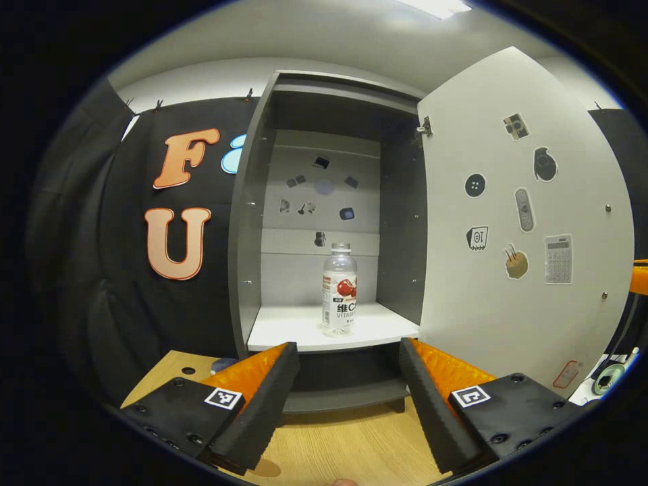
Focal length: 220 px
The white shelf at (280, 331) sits 38.2 cm from the camera.
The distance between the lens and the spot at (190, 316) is 66.4 cm.
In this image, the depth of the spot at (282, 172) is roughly 59.5 cm.
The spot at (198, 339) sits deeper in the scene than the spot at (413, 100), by 28.2 cm.
